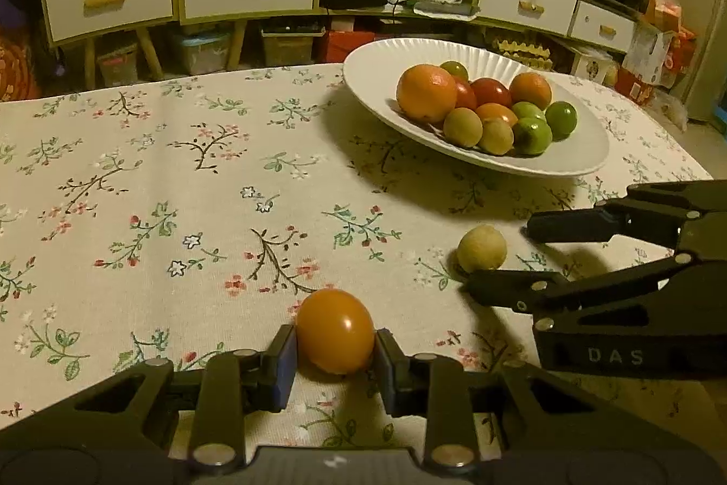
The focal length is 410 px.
Could you tell me the width of the smooth orange fruit at (335, 332)? In millimetres, please. Number only.
29
Camera-to-tan fruit at (481, 249) range? In millimetres, please. Number only.
188
distance from the tan fruit at (481, 249) to the smooth orange fruit at (335, 332)? In millimetres, please. Number only.
90
Find the depth of the smooth orange fruit at (335, 332). In millimetres, please. Number only.
141
